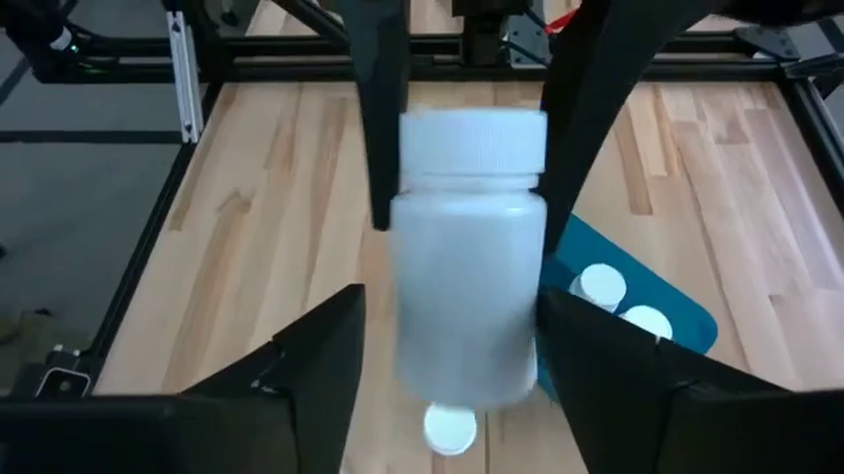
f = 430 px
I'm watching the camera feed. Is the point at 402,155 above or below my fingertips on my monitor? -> above
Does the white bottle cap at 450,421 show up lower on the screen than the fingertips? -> yep
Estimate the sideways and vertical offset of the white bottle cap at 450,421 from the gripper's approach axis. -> right 0.4 inches, down 6.8 inches
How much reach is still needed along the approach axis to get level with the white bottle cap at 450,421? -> 5.5 inches
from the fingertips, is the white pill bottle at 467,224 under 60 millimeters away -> yep
